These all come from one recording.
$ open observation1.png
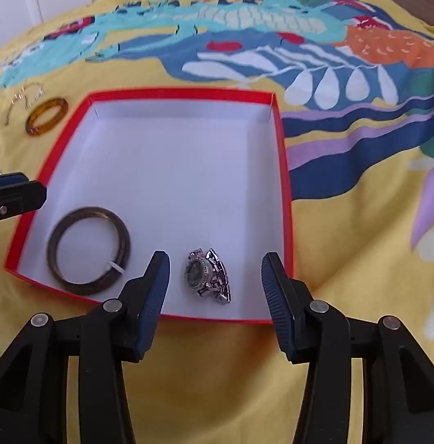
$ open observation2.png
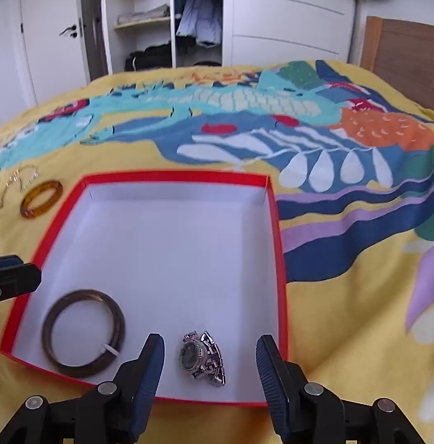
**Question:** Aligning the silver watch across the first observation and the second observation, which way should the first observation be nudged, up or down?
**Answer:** Down

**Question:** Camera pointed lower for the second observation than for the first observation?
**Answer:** No

